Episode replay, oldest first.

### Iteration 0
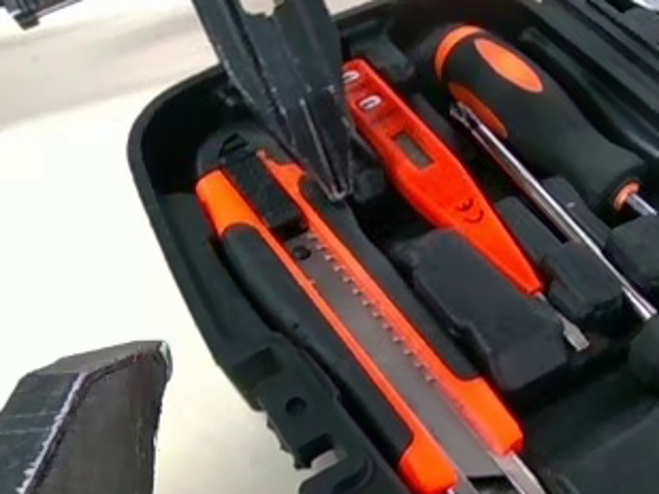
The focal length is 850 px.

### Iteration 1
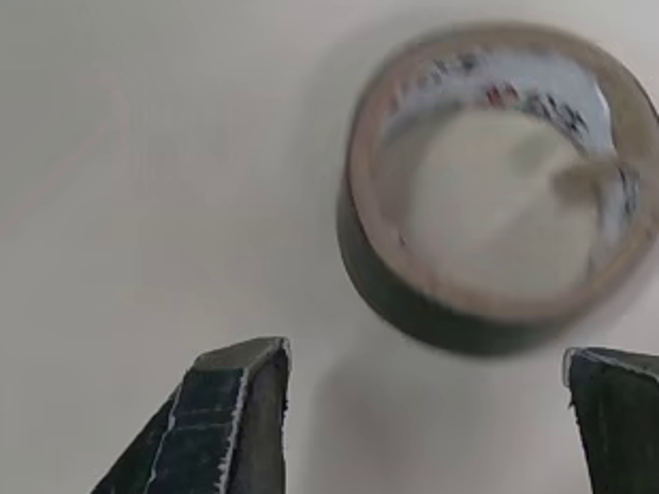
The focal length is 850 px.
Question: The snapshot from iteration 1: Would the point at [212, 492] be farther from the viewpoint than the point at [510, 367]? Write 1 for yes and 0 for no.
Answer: 0

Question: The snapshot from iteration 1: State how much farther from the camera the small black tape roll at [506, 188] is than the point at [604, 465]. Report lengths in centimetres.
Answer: 3.8

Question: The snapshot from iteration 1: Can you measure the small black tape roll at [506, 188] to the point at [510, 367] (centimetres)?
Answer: 3.1

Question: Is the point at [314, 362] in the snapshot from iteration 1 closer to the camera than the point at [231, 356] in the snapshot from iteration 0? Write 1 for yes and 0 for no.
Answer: 1

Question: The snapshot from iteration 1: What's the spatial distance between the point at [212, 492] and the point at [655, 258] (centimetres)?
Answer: 9.3

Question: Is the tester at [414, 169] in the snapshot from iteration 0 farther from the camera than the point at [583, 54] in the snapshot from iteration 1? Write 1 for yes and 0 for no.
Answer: 1

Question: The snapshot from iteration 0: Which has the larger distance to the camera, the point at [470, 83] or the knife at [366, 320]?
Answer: point at [470, 83]

